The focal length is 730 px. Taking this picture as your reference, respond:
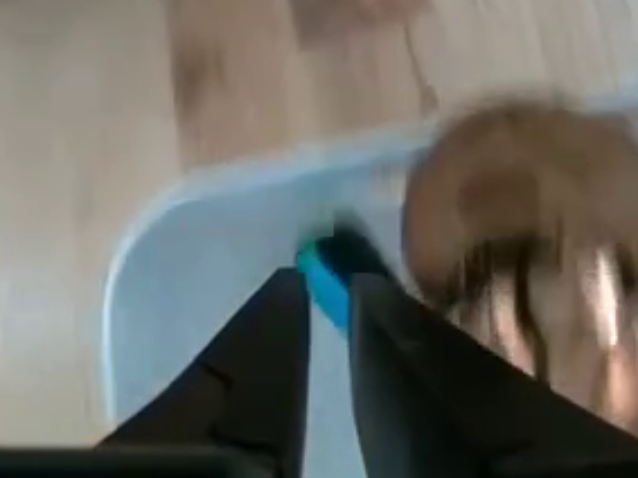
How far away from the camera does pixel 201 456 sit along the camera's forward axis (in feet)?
0.119

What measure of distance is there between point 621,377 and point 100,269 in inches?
6.15

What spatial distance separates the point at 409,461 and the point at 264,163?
14.5 cm

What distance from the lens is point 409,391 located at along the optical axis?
0.079 m

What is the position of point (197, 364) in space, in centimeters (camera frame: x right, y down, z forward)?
(-1.2, 1.3, 7.5)

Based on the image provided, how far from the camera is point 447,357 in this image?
0.079 metres

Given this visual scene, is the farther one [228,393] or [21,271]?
[21,271]

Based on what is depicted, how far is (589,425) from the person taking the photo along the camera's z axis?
0.067m

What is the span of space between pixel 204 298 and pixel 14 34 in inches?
6.46

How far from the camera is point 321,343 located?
0.658ft

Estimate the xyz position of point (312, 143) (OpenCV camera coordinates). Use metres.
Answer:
(-0.002, -0.028, 0.209)

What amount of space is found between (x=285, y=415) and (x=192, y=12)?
0.188 metres

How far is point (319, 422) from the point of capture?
0.653 ft

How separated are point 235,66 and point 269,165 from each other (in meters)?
0.034

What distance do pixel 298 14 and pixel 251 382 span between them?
0.163 metres

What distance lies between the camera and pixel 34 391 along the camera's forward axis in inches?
9.53

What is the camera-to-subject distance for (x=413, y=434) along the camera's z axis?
0.256 feet

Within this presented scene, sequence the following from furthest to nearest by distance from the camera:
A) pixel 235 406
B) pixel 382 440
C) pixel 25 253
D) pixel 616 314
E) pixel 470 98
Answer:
pixel 25 253 > pixel 470 98 > pixel 616 314 > pixel 382 440 > pixel 235 406

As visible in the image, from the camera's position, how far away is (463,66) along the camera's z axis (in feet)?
0.637

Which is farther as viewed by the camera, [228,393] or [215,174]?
[215,174]

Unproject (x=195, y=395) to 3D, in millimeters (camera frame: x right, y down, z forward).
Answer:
(-11, 14, 68)

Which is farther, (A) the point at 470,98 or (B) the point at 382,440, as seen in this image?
(A) the point at 470,98

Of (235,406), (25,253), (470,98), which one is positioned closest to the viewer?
(235,406)
